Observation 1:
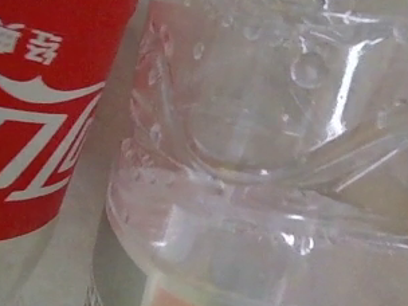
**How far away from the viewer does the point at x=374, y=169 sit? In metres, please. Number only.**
0.130

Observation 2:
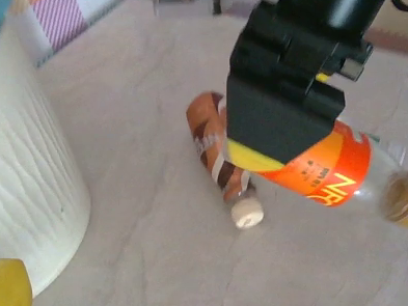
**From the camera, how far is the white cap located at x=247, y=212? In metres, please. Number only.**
0.421

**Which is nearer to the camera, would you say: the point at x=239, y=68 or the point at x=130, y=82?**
point at x=239, y=68

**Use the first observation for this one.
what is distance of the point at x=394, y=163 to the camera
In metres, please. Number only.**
0.128

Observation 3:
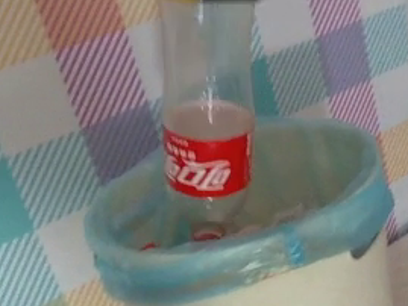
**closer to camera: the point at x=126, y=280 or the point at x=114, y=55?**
point at x=126, y=280

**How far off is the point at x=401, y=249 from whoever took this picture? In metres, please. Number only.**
0.897

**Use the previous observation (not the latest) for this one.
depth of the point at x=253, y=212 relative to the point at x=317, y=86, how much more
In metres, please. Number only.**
0.216

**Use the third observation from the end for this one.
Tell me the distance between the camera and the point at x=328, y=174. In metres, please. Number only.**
0.131

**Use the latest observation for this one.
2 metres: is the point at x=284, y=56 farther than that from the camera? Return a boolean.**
False

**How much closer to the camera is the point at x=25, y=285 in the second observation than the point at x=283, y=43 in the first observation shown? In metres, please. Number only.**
0.028

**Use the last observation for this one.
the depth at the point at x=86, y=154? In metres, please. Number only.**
0.683

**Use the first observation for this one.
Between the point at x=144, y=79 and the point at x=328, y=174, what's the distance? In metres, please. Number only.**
0.051

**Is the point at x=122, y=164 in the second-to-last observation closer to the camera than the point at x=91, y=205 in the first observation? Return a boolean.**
False

